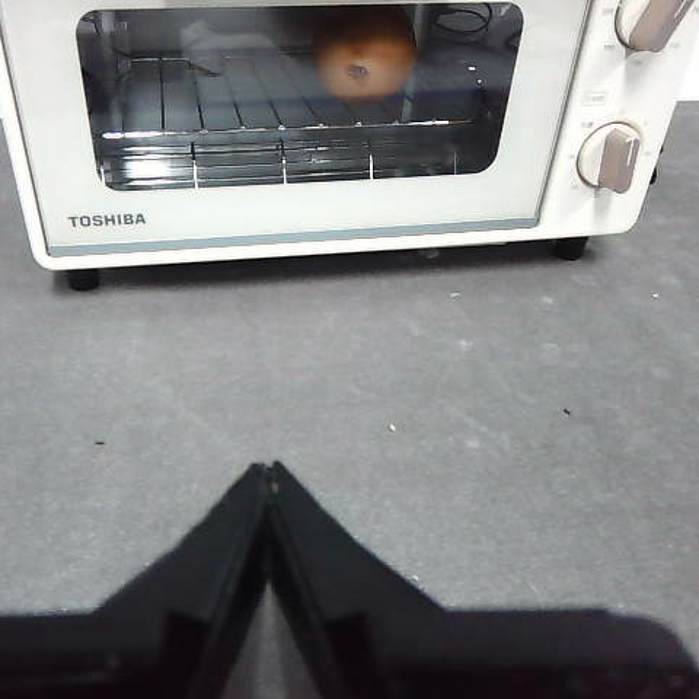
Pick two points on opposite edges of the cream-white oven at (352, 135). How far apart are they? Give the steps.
Physical size ~ 35.4 cm
Opposite edges: (8, 135), (664, 135)
Apparent size = 664 - 8 = 656 px
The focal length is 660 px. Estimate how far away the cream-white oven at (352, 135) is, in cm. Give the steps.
Distance = focal length * physical size / apparent size = 660 * 35.4 / 656 = 35.6 cm
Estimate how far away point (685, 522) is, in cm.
26.0
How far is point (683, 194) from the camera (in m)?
0.532
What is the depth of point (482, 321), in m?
0.380
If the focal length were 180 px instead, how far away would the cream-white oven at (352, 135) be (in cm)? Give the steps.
Distance = focal length * physical size / apparent size = 180 * 35.4 / 656 = 9.7 cm
